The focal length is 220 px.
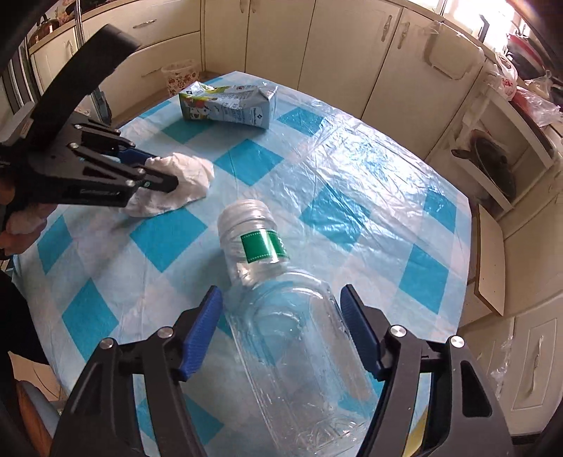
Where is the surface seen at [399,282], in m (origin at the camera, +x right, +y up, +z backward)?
(0.106, -0.042, -0.171)

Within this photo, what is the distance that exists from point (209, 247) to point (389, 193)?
19.7 centimetres

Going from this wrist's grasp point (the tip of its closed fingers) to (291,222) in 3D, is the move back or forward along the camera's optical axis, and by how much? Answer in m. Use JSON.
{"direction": "forward", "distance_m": 0.058}

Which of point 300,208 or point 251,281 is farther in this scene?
point 300,208

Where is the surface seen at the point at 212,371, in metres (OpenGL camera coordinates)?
(-0.047, -0.093, -0.122)

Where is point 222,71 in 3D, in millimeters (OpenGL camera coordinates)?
(-382, 1050, -1051)

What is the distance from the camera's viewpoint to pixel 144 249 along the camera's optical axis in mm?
157

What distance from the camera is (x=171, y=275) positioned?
15.1cm

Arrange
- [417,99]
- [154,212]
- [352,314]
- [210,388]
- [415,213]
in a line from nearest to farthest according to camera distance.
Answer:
1. [352,314]
2. [210,388]
3. [154,212]
4. [415,213]
5. [417,99]

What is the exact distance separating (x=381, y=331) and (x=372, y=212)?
0.505ft

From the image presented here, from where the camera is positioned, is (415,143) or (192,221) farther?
(415,143)

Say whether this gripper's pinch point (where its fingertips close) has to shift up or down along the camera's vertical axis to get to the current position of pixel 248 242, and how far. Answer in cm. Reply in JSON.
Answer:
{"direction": "up", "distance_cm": 3.3}

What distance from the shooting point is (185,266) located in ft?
0.513

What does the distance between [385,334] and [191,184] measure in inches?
7.14

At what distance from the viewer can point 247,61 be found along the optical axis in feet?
3.033

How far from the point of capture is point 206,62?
3.381 feet

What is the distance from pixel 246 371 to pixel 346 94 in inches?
42.40

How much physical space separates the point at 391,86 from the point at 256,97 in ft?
2.678

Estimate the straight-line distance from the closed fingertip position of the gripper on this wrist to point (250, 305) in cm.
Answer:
2.2

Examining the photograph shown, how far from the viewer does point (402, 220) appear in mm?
205

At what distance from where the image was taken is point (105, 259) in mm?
146

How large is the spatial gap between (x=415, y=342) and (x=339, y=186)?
0.581 ft

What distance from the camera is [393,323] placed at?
0.499 feet

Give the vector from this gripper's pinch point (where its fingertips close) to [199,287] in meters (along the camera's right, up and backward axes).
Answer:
(-0.063, -0.002, -0.021)

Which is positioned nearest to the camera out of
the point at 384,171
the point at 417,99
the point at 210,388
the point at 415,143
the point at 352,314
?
the point at 352,314

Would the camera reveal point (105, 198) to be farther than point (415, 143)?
No

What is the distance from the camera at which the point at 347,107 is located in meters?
0.874
